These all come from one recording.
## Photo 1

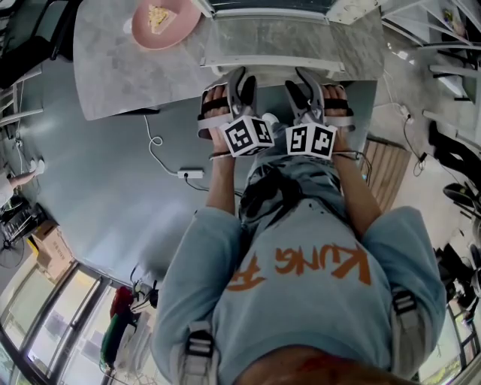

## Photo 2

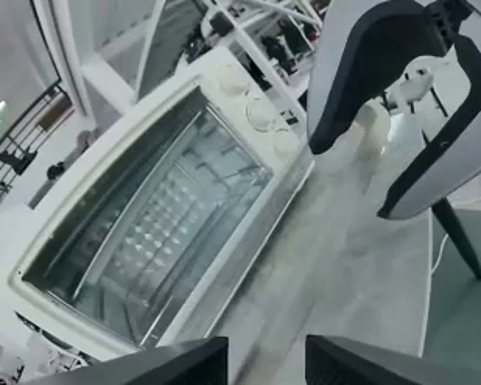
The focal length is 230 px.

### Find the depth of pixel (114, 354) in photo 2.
Approximately 21.0 cm

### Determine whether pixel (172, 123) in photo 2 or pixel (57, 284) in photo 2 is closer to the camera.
Pixel (57, 284) in photo 2

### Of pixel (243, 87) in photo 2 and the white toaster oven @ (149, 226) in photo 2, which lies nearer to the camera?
Pixel (243, 87) in photo 2

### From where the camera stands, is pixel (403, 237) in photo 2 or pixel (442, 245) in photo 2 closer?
Pixel (403, 237) in photo 2

